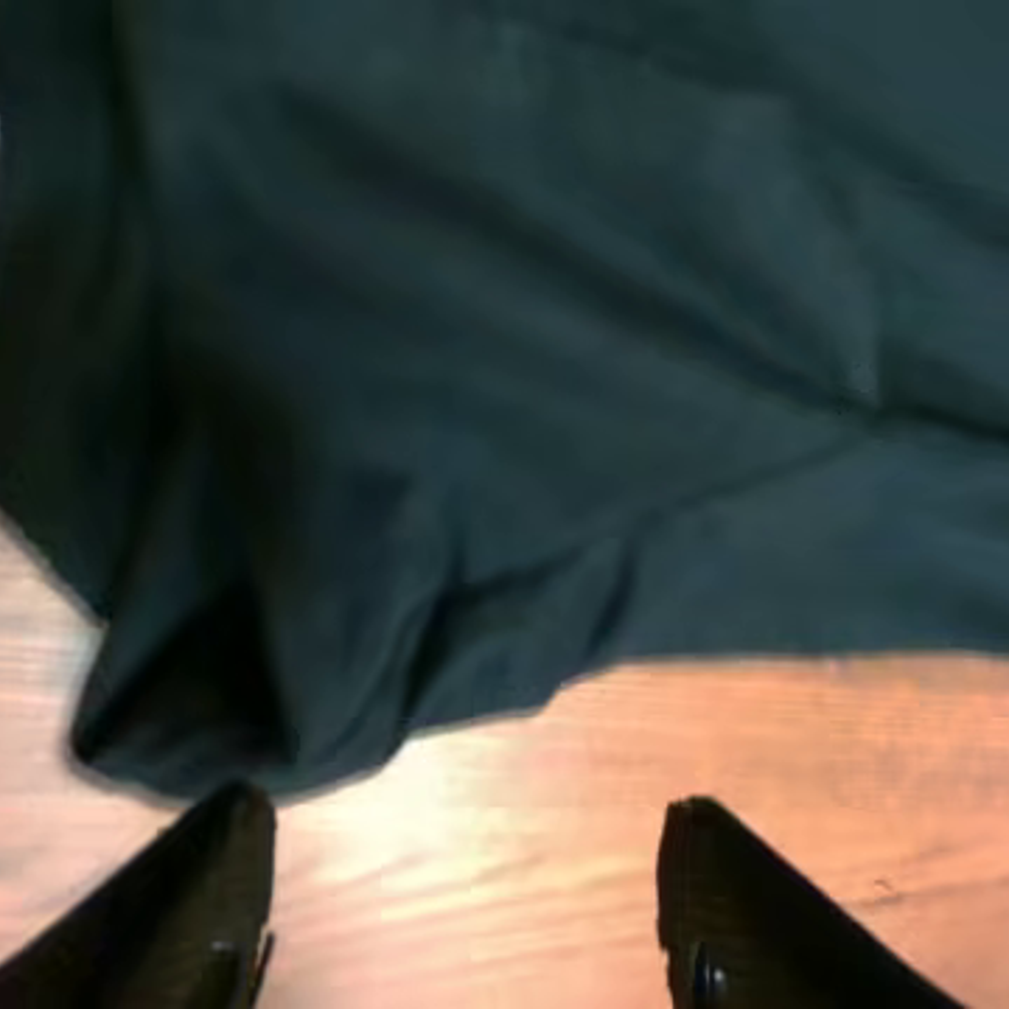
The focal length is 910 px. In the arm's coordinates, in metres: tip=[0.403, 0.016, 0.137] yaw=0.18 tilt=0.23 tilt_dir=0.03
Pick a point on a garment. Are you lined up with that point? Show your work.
Garment: at (573, 334)
Spot straight below the gripper: (340, 369)
Gap right in the image ≈ 0.059 m
Gap up in the image ≈ 0.006 m
Image right, in the arm's axes = (cos(yaw), sin(yaw)) = (cos(0.18), sin(0.18)) = (0.984, 0.179)
Image up, in the arm's axes = (-sin(yaw), cos(yaw)) = (-0.179, 0.984)
Move = gap right × image right + gap up × image up = 0.059 × (0.984, 0.179) + 0.006 × (-0.179, 0.984) = (0.057, 0.016) m
Target = tip + move = (0.403, 0.016) + (0.057, 0.016) = (0.460, 0.032) m
Distance to move = √(0.057² + 0.016²) = 0.059 m
Lined up (within 0.02 m)? 0.059 ≥ 0.02, so no
